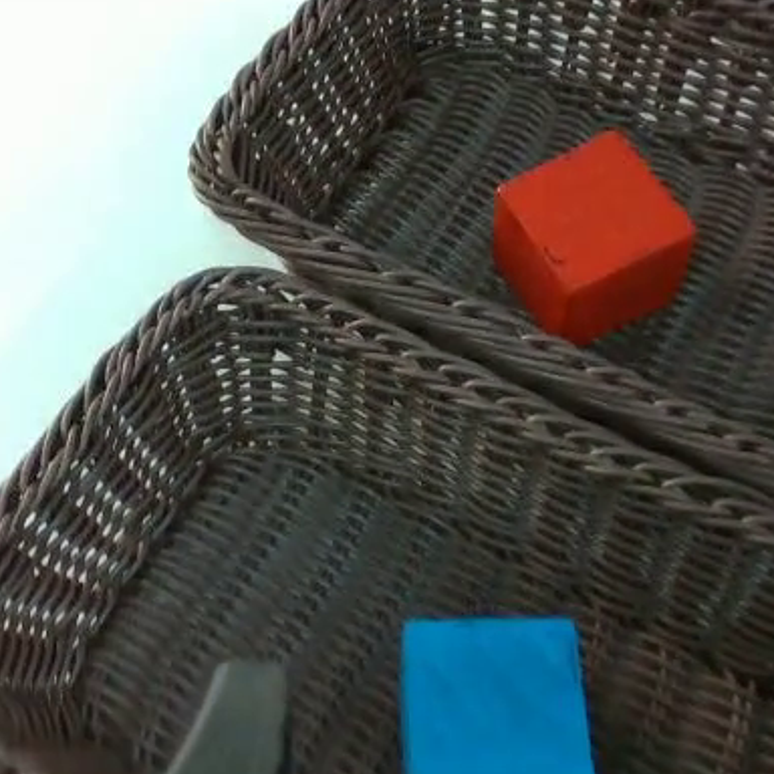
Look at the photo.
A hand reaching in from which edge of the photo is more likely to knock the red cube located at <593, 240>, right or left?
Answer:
Right
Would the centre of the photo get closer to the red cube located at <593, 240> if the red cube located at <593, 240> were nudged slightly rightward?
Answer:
No
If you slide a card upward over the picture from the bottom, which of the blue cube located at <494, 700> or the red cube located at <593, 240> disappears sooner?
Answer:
The blue cube
